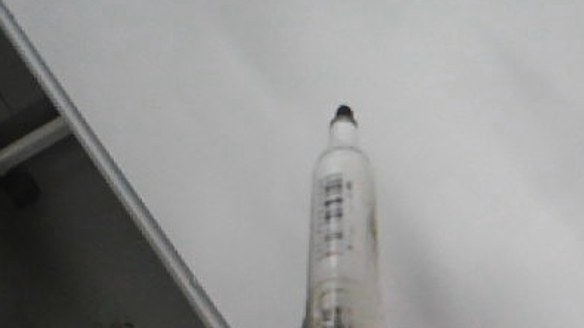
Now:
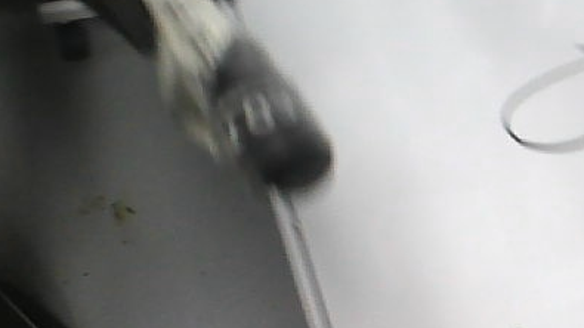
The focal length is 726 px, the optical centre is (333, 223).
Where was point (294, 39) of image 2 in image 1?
[128, 107]
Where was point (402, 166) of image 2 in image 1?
[256, 187]
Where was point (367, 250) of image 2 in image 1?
[261, 282]
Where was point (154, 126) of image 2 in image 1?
[124, 237]
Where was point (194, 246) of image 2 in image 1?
out of view
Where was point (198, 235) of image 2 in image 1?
[201, 323]
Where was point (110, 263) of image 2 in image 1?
out of view
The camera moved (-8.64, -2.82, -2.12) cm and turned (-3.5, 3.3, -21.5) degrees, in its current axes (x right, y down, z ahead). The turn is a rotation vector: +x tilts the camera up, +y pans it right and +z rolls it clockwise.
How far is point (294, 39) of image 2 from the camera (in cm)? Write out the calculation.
Same point in image 1: (128, 107)
Lens distortion: small
Without the rotation = (128, 107) rotated by (3.5, -3.3, 21.5) degrees = (147, -18)
Parallax in x = 147 − 294 = -147 px
Pixels from centre = 147 − 333 = -186 px
Depth = (focal length × move right − pixels from centre × move ahead) ÷ parallax = (726 × (-8.64) − (-186) × (-2.12)) ÷ (-147) = (-6272.64 − 394.32) ÷ (-147) = -6666.96 ÷ (-147) = 45.4 cm
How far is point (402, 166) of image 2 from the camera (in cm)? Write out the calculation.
Same point in image 1: (256, 187)
Lens distortion: small
Without the rotation = (256, 187) rotated by (3.5, -3.3, 21.5) degrees = (241, 109)
Parallax in x = 241 − 402 = -161 px
Pixels from centre = 241 − 333 = -92 px
Depth = (focal length × move right − pixels from centre × move ahead) ÷ parallax = (726 × (-8.64) − (-92) × (-2.12)) ÷ (-161) = (-6272.64 − 195.04) ÷ (-161) = -6467.68 ÷ (-161) = 40.2 cm
